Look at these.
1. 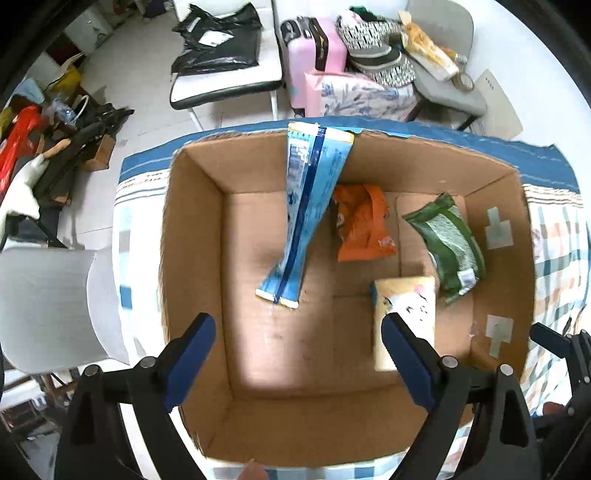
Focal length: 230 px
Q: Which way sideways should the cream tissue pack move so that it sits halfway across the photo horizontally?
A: left
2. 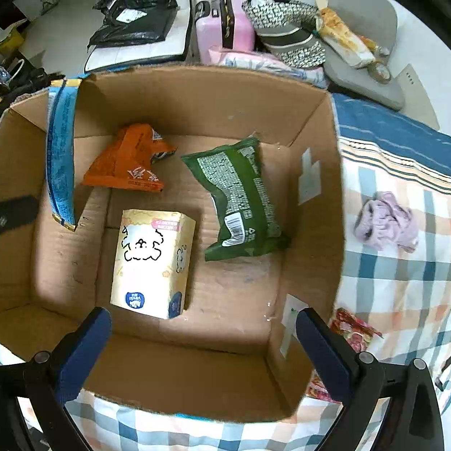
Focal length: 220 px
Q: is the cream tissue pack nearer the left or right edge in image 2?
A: left
